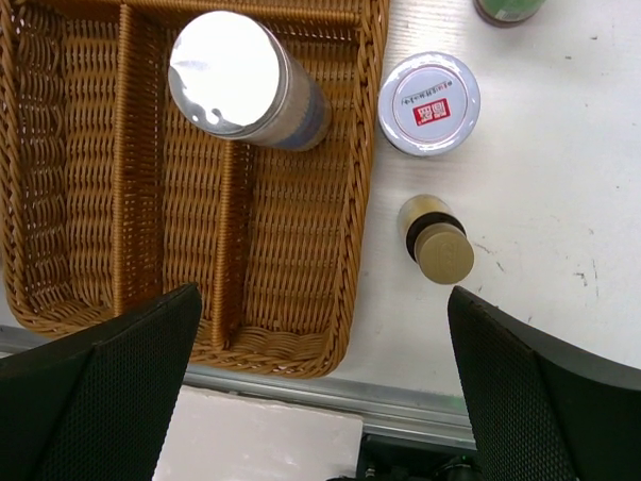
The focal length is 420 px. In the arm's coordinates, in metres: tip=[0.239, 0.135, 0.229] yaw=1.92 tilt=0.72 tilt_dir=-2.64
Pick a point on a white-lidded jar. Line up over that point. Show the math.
White-lidded jar: at (237, 83)
Where the gripper would land: (361, 234)
Error right in the picture ≈ -0.051 m
Error up in the picture ≈ 0.085 m
Picture right, in the arm's axes = (cos(yaw), sin(yaw)) = (cos(1.92), sin(1.92)) = (-0.342, 0.940)
Picture up, in the arm's axes = (-sin(yaw), cos(yaw)) = (-0.940, -0.342)
Move = error right × picture right + error up × picture up = -0.051 × (-0.342, 0.940) + 0.085 × (-0.940, -0.342) = (-0.062, -0.077) m
New position = tip + move = (0.239, 0.135) + (-0.062, -0.077) = (0.177, 0.058) m
Distance to move = √((-0.062)² + (-0.077)²) = 0.099 m
Lined up to begin with (within 0.02 m)? 0.099 ≥ 0.02, so no
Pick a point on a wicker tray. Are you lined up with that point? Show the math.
Wicker tray: at (129, 204)
Where the gripper would land: (361, 234)
Error right in the picture ≈ -0.186 m
Error up in the picture ≈ 0.018 m
Picture right, in the arm's axes = (cos(yaw), sin(yaw)) = (cos(1.92), sin(1.92)) = (-0.342, 0.940)
Picture up, in the arm's axes = (-sin(yaw), cos(yaw)) = (-0.940, -0.342)
Move = error right × picture right + error up × picture up = -0.186 × (-0.342, 0.940) + 0.018 × (-0.940, -0.342) = (0.047, -0.181) m
New position = tip + move = (0.239, 0.135) + (0.047, -0.181) = (0.286, -0.046) m
Distance to move = √(0.047² + (-0.181)²) = 0.187 m
Lined up (within 0.02 m)? 0.187 ≥ 0.02, so no
